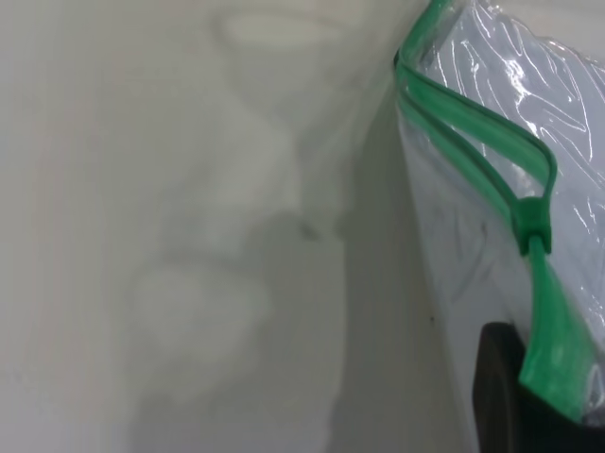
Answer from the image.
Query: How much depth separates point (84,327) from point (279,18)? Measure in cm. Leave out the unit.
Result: 10.9
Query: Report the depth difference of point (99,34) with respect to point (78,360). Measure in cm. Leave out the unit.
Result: 9.0
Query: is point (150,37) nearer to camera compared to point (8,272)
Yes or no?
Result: no
